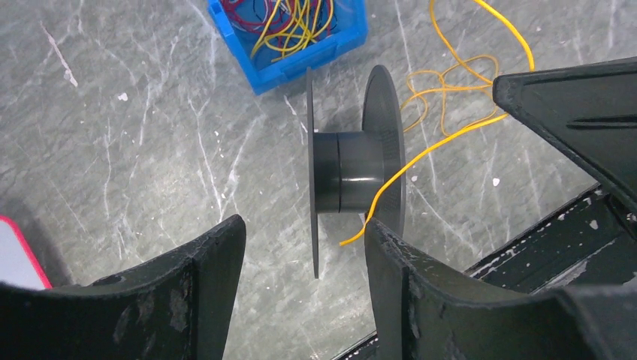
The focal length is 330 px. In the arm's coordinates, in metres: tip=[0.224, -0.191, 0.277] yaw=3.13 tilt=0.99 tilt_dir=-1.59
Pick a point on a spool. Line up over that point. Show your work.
Spool: at (357, 157)
Going straight down, the gripper lands at: (309, 217)
Offset right in the picture ≈ 0.042 m
Offset up in the picture ≈ 0.053 m
Picture right, in the arm's axes = (cos(yaw), sin(yaw)) = (cos(3.13), sin(3.13)) = (-1.000, 0.012)
Picture up, in the arm's axes = (-sin(yaw), cos(yaw)) = (-0.012, -1.000)
Move = offset right · picture right + offset up · picture up = 0.042 · (-1.000, 0.012) + 0.053 · (-0.012, -1.000) = (-0.043, -0.052) m
Goal = tip + move = (0.224, -0.191) + (-0.043, -0.052) = (0.181, -0.243) m
Length of the move = √((-0.043)² + (-0.052)²) = 0.067 m
Lined up before moving (within 0.02 m)? 0.067 ≥ 0.02, so no
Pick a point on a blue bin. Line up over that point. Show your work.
Blue bin: at (268, 74)
Going straight down, the gripper lands at: (309, 217)
Offset right in the picture ≈ -0.050 m
Offset up in the picture ≈ 0.163 m
Picture right, in the arm's axes = (cos(yaw), sin(yaw)) = (cos(3.13), sin(3.13)) = (-1.000, 0.012)
Picture up, in the arm's axes = (-sin(yaw), cos(yaw)) = (-0.012, -1.000)
Move = offset right · picture right + offset up · picture up = -0.050 · (-1.000, 0.012) + 0.163 · (-0.012, -1.000) = (0.048, -0.164) m
Goal = tip + move = (0.224, -0.191) + (0.048, -0.164) = (0.272, -0.355) m
Length of the move = √(0.048² + (-0.164)²) = 0.171 m
Lined up before moving (within 0.02 m)? 0.171 ≥ 0.02, so no
